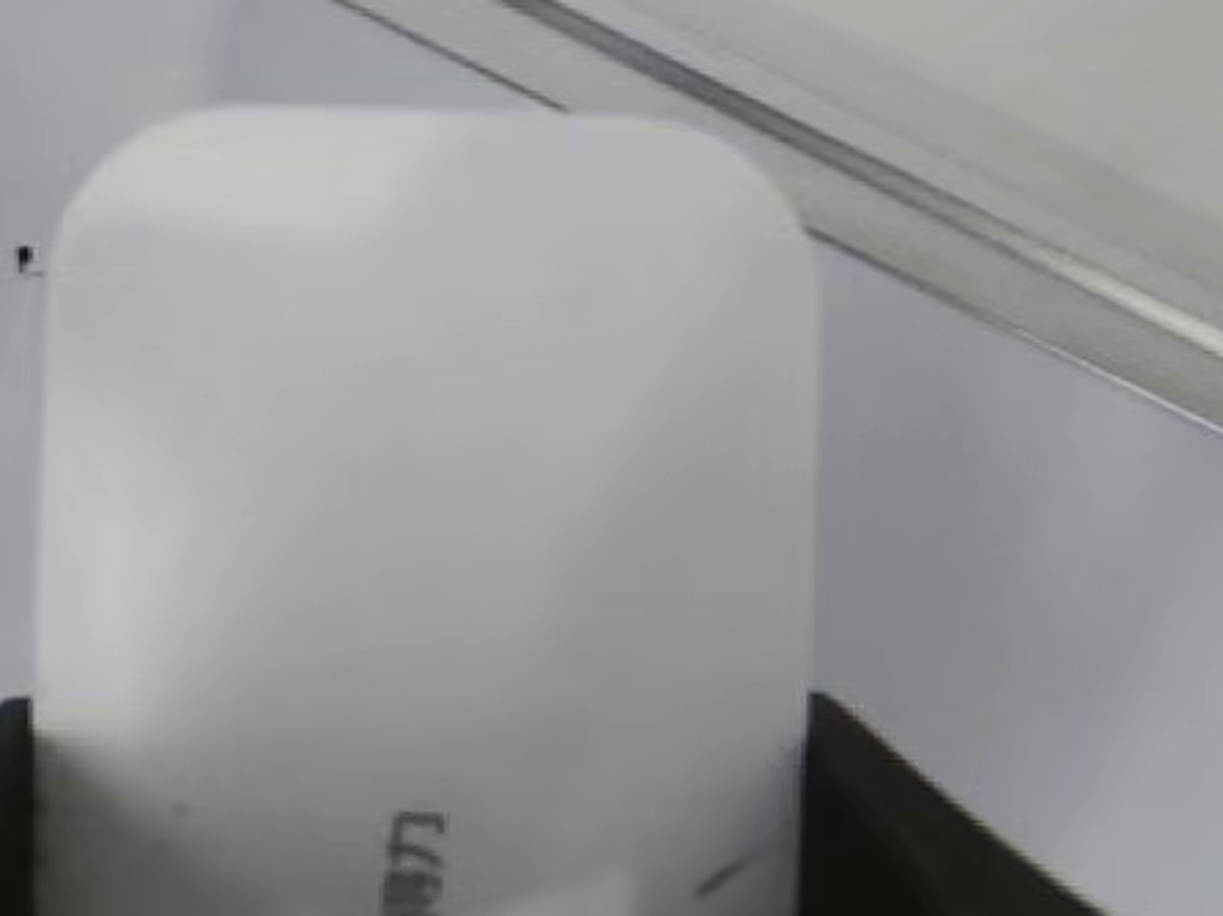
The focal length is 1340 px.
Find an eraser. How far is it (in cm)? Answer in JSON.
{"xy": [415, 519], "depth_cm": 10.6}
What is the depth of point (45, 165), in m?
0.197
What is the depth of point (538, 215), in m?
0.108
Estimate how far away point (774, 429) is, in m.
0.108
